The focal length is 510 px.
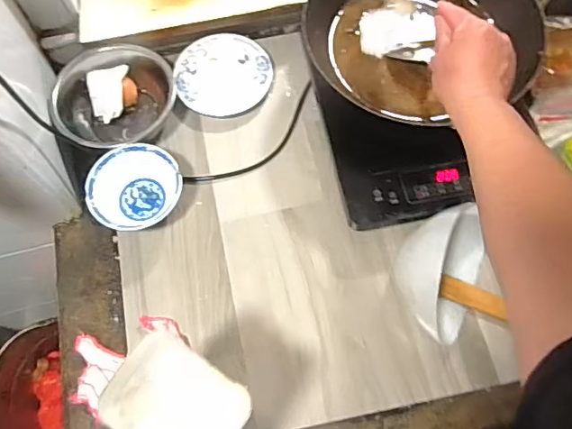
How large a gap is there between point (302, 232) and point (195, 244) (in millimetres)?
151

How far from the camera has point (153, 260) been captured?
70.3 centimetres

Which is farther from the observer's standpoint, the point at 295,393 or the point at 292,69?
the point at 292,69

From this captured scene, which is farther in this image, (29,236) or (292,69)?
(29,236)

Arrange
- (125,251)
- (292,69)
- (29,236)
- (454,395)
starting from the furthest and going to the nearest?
(29,236)
(292,69)
(125,251)
(454,395)

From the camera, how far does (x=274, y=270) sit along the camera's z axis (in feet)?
2.28

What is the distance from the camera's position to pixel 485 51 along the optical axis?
1.562 ft

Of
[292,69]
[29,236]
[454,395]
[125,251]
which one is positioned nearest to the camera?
[454,395]

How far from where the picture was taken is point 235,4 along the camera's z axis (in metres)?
0.78

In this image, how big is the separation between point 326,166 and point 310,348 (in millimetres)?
264

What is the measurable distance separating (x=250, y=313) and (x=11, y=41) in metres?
0.48

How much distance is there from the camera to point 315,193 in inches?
29.05

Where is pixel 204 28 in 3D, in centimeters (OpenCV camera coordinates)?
(-12.5, -28.7, 78.3)

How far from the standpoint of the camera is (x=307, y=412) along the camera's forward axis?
63.2 cm

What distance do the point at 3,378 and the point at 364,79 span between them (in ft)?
3.04

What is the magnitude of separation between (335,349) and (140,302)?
0.27m

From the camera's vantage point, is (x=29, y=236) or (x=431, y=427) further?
(x=29, y=236)

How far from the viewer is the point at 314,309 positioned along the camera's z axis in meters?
0.68

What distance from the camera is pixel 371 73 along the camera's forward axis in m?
0.71

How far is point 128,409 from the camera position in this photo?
1.516 feet

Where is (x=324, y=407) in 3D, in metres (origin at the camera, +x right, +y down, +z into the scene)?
(0.048, 0.241, 0.634)

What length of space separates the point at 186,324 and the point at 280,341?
0.416ft

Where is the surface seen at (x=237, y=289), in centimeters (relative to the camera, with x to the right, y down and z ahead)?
(-6.6, 10.2, 68.6)
